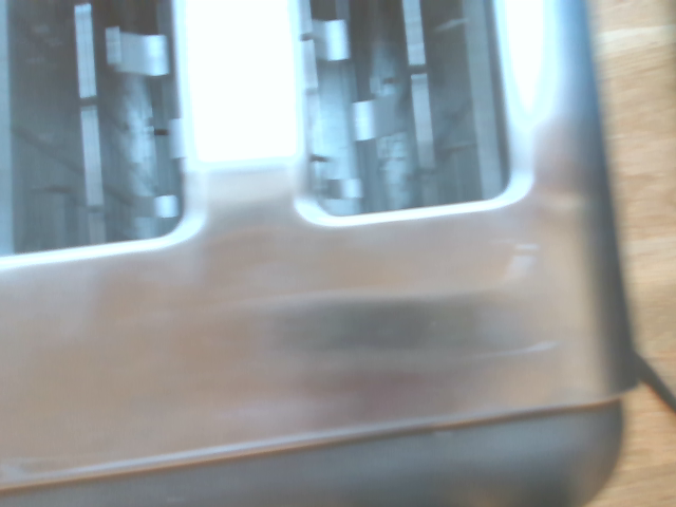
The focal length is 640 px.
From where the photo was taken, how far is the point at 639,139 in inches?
11.55

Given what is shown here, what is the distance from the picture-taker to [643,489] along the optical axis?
0.914ft

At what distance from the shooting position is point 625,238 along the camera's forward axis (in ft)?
0.950

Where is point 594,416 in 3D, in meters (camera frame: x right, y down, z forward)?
(0.040, 0.027, 0.102)

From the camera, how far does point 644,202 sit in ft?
0.953

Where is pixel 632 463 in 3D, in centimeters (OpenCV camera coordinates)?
(12.6, 9.3, 27.9)

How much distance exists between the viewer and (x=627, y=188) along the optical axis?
291mm

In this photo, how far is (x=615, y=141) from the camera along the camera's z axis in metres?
0.294

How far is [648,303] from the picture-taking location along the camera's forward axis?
11.27 inches

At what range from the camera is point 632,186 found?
29.1 cm

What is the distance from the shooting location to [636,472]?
0.279m

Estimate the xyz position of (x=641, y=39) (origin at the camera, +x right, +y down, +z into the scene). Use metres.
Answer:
(0.139, -0.096, 0.298)

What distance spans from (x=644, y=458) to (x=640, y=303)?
6.7 cm
